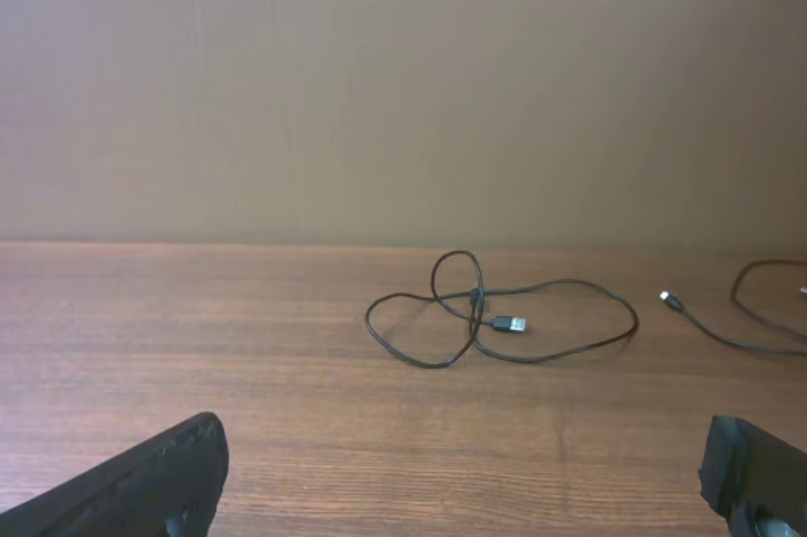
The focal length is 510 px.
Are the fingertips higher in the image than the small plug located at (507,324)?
No
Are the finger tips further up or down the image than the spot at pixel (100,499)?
Up
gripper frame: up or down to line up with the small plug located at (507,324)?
Down
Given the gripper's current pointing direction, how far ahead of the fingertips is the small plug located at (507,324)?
32.9 centimetres
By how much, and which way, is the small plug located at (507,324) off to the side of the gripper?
Right 2.9 centimetres
